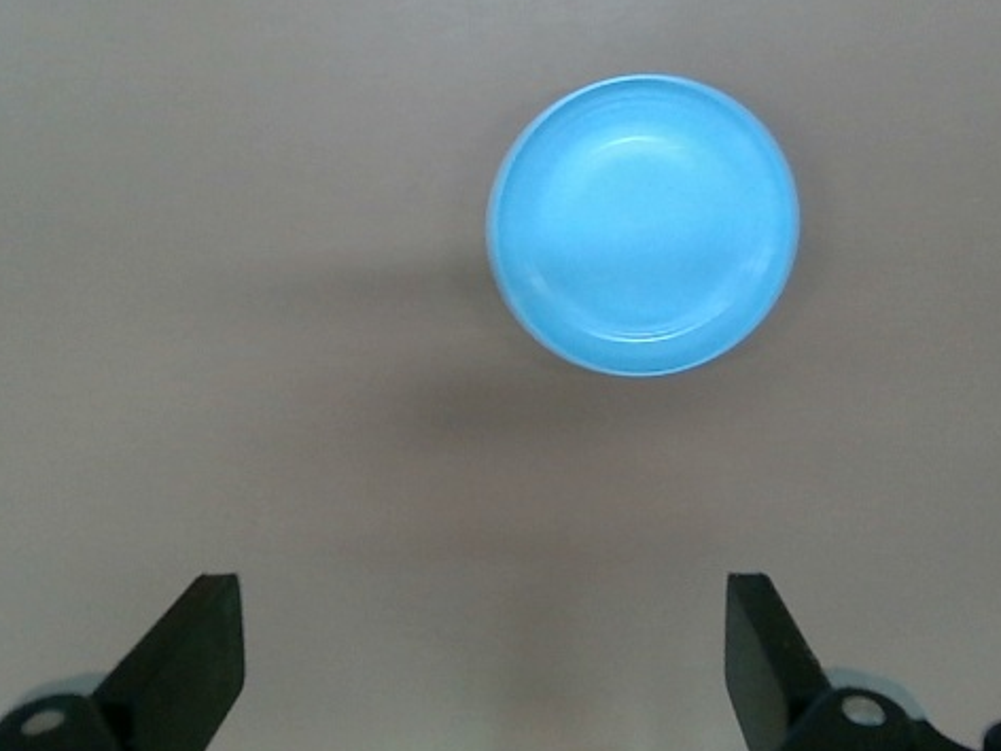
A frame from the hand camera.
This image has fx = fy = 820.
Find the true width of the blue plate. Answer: 19.9 centimetres
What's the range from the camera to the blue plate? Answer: 54.9 centimetres
